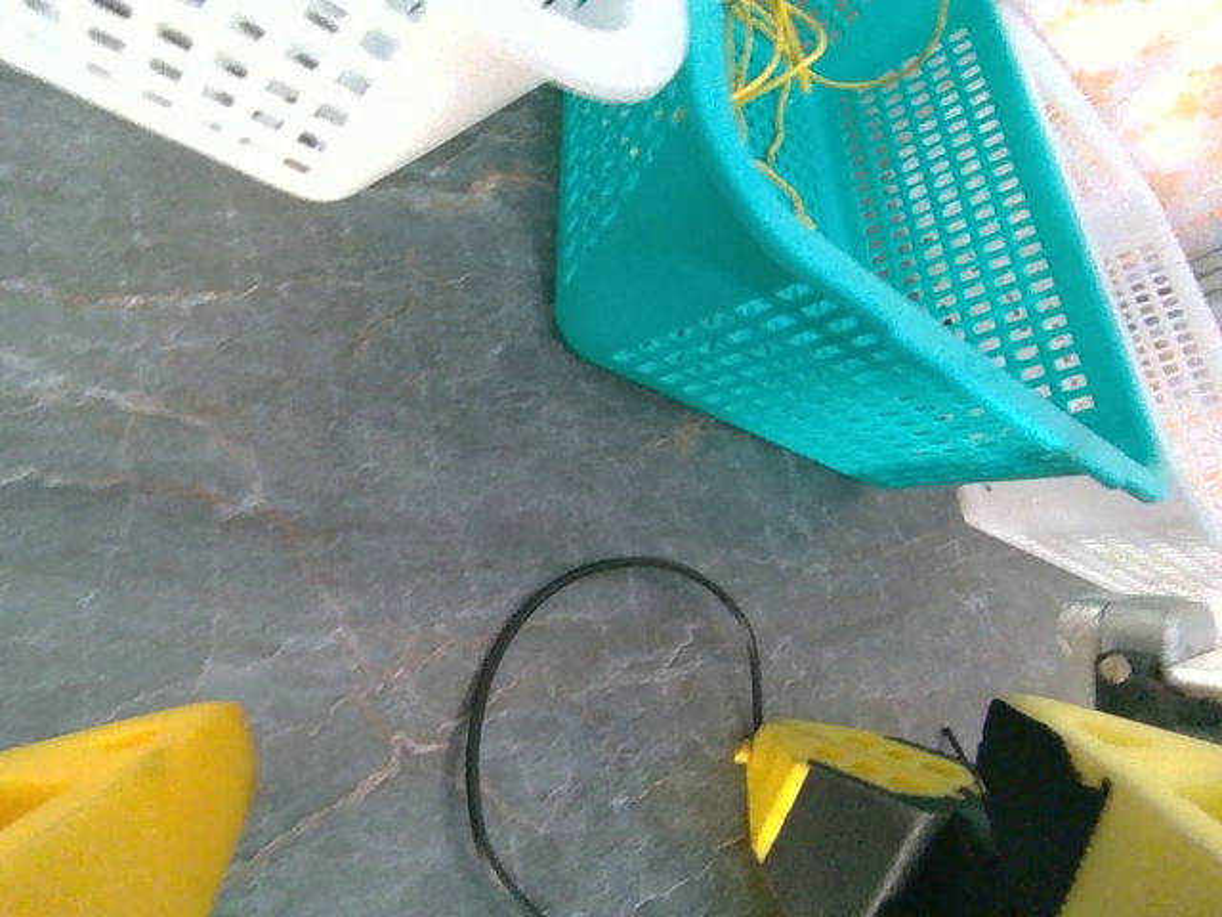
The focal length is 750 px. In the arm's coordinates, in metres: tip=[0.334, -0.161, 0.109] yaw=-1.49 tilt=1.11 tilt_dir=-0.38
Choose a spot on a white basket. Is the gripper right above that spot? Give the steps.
White basket: pixel (316, 96)
Going straight down, the gripper lands at: (313, 787)
Offset right in the image ≈ -0.044 m
Offset up in the image ≈ 0.127 m
Image right, in the arm's axes = (cos(yaw), sin(yaw)) = (cos(-1.49), sin(-1.49)) = (0.081, -0.997)
Image up, in the arm's axes = (-sin(yaw), cos(yaw)) = (0.997, 0.081)
Move = offset right × image right + offset up × image up = -0.044 × (0.081, -0.997) + 0.127 × (0.997, 0.081) = (0.123, 0.054) m
Target = tip + move = (0.334, -0.161) + (0.123, 0.054) = (0.457, -0.107) m
Length of the move = √(0.123² + 0.054²) = 0.134 m
Lined up (within 0.02 m)? 0.134 ≥ 0.02, so no
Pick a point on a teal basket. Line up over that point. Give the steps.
Teal basket: pixel (919, 342)
Going straight down, the gripper lands at: (313, 787)
Offset right in the image ≈ 0.088 m
Offset up in the image ≈ 0.095 m
Image right, in the arm's axes = (cos(yaw), sin(yaw)) = (cos(-1.49), sin(-1.49)) = (0.081, -0.997)
Image up, in the arm's axes = (-sin(yaw), cos(yaw)) = (0.997, 0.081)
Move = offset right × image right + offset up × image up = 0.088 × (0.081, -0.997) + 0.095 × (0.997, 0.081) = (0.102, -0.080) m
Target = tip + move = (0.334, -0.161) + (0.102, -0.080) = (0.436, -0.241) m
Length of the move = √(0.102² + (-0.080)²) = 0.130 m
Lined up already (within 0.02 m)? 0.130 ≥ 0.02, so no
